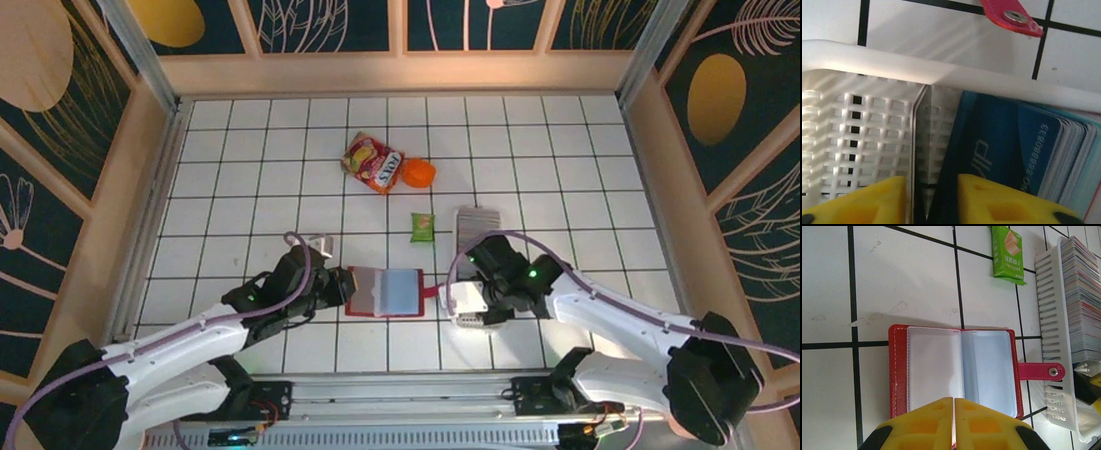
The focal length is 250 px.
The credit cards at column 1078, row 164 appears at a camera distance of 9 cm.
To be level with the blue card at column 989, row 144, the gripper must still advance 2 cm.
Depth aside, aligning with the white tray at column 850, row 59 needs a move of 2 cm left and 5 cm up.
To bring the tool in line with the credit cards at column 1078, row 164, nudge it right.
